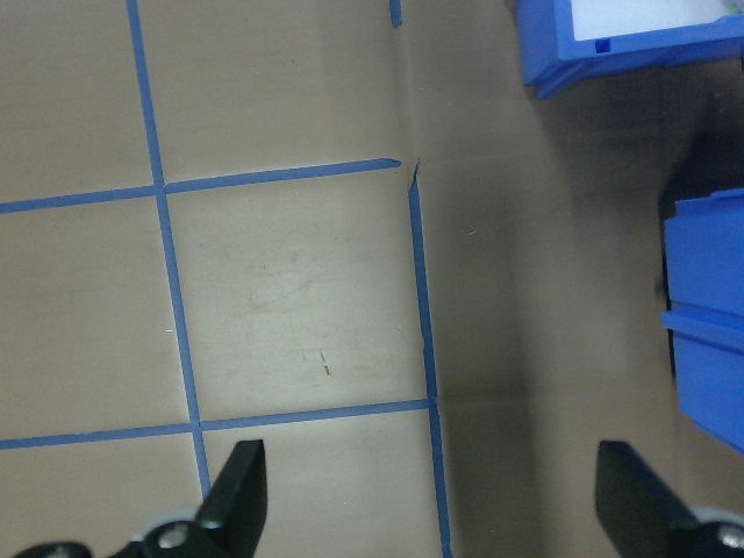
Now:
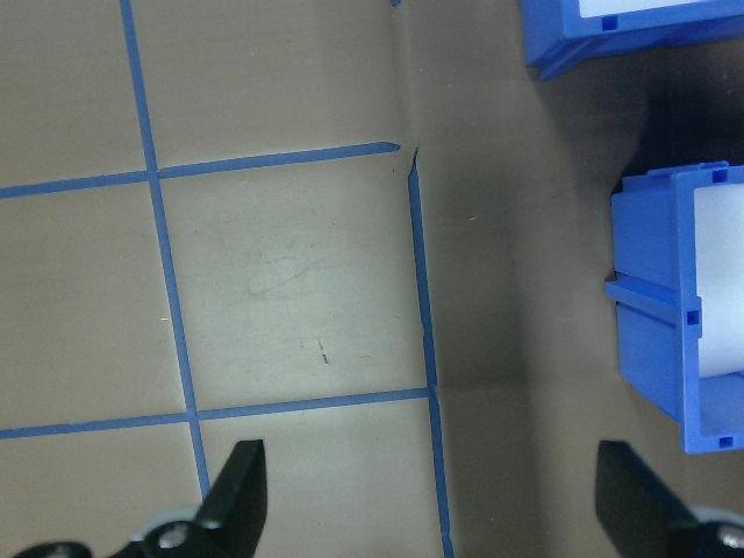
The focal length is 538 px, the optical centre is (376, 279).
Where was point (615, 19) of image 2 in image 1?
[608, 42]
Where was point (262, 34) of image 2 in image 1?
[267, 54]
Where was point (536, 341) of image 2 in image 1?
[535, 353]
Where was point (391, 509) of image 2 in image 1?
[391, 520]
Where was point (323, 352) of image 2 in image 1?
[325, 364]
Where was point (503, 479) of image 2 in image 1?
[503, 490]
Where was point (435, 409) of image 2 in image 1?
[435, 420]
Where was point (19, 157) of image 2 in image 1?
[29, 172]
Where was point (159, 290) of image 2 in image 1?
[165, 302]
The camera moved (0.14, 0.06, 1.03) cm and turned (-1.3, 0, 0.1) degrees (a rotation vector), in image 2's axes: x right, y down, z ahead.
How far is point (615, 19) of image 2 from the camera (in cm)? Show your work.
In image 1: (608, 42)
Lens distortion: small
Without the rotation = (608, 42) rotated by (1.3, 0, -0.1) degrees = (610, 27)
Disparity in y = 27 - 19 = 8 px, too small to triangulate
Depth by eye ≈ 37.7 cm
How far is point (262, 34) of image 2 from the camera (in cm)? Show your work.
In image 1: (267, 54)
Lens distortion: small
Without the rotation = (267, 54) rotated by (1.3, 0, -0.1) degrees = (266, 40)
Disparity in y = 40 - 34 = 6 px, too small to triangulate
Depth by eye ≈ 48.3 cm
